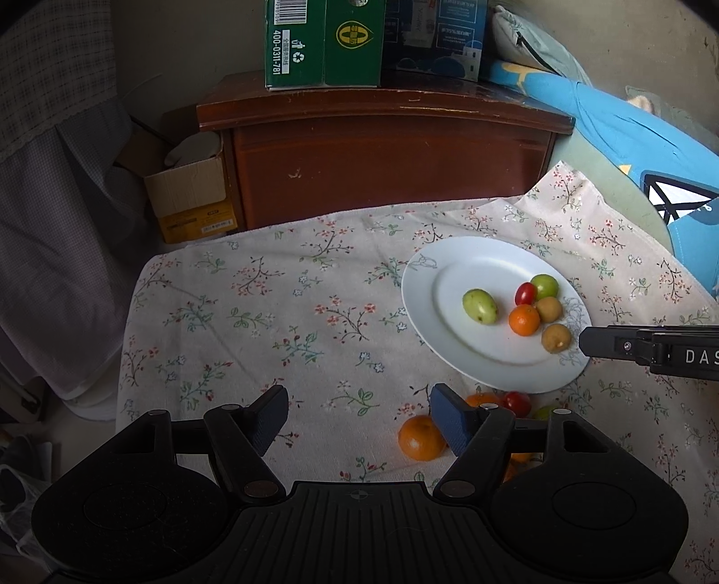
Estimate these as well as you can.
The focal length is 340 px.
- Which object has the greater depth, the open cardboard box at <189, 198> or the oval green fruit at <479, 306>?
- The open cardboard box, by depth.
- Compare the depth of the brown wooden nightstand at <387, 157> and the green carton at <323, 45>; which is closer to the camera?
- The green carton sits closer.
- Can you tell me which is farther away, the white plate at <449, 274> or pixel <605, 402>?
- The white plate at <449, 274> is further.
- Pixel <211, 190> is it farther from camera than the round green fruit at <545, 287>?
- Yes
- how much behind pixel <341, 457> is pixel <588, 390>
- Roughly 3.7cm.
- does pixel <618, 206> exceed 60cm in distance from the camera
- No
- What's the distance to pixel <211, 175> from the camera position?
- I'd say 43.1cm.
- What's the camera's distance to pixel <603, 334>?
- 16.1cm from the camera.
